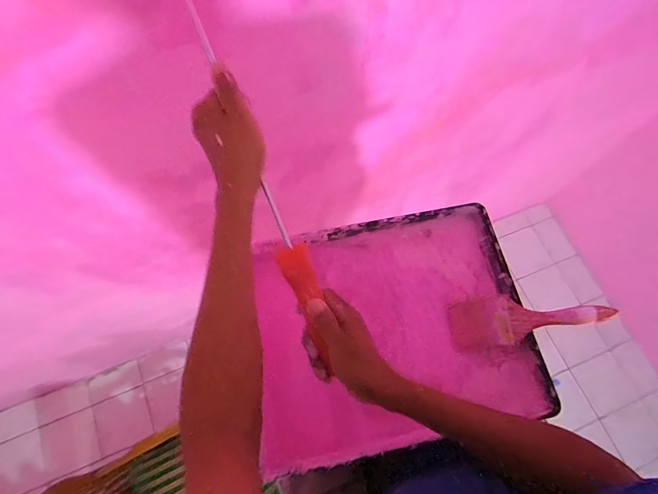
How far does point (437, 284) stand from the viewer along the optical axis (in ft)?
1.676

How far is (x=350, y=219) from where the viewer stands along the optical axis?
4.836 ft

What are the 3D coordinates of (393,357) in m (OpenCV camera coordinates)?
(0.087, 0.147, 0.487)

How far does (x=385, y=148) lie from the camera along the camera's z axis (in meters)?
1.205

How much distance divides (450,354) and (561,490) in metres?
0.170

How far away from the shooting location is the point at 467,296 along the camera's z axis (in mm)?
494

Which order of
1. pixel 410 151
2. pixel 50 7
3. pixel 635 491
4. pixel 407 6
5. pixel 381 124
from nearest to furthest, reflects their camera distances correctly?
pixel 635 491, pixel 50 7, pixel 407 6, pixel 381 124, pixel 410 151

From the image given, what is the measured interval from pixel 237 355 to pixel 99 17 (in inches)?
19.19

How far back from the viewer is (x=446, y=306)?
49.9 centimetres

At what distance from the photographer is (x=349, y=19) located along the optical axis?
0.646m

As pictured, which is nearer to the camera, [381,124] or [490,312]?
[490,312]

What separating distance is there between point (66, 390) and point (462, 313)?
234.7 cm

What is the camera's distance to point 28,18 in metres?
0.469

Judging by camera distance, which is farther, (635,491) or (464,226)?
(464,226)

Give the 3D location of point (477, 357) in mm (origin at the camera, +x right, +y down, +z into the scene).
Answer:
(191, 142, 469)

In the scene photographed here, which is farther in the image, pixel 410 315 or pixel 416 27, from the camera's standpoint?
pixel 416 27

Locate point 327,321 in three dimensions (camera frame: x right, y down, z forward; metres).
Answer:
(-0.001, 0.075, 0.365)

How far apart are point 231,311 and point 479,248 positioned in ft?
1.137

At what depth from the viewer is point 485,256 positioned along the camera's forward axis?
1.650 ft

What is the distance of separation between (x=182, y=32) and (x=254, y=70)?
176 mm

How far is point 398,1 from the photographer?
0.644 metres

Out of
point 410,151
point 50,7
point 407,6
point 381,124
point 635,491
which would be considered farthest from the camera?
point 410,151

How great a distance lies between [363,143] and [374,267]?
2.243 feet
